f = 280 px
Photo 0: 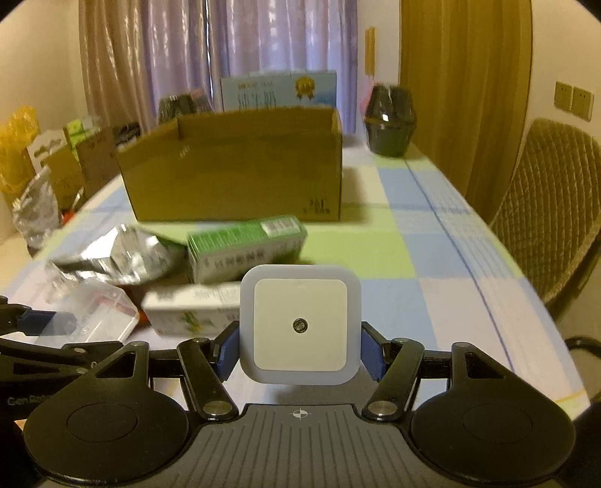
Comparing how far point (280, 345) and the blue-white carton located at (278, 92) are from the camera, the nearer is point (280, 345).
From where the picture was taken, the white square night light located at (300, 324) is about 12.5cm away.
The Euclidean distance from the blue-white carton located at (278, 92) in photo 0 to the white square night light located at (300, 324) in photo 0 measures 61.0cm.
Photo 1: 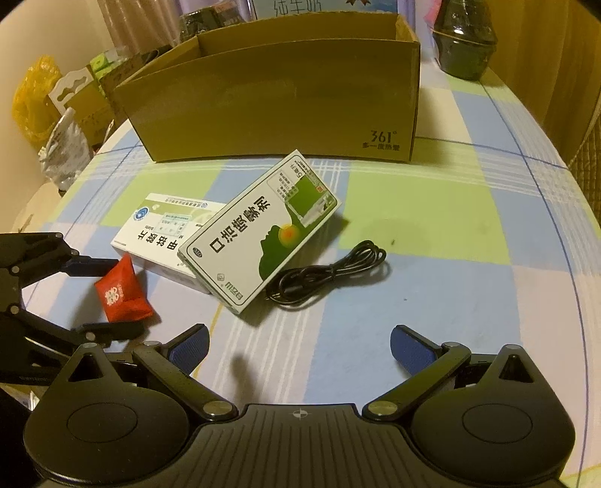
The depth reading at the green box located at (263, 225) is 18.3cm.
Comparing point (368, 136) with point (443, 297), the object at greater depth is point (368, 136).
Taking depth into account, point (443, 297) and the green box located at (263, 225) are 13.5cm apart.
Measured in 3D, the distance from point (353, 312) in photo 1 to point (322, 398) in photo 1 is 6.0cm.
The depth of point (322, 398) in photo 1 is 15.4cm.
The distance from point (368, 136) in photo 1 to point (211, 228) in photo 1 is 17.6cm.
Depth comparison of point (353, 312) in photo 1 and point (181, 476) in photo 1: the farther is point (353, 312) in photo 1.
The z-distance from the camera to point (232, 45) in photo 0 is 120.6cm.
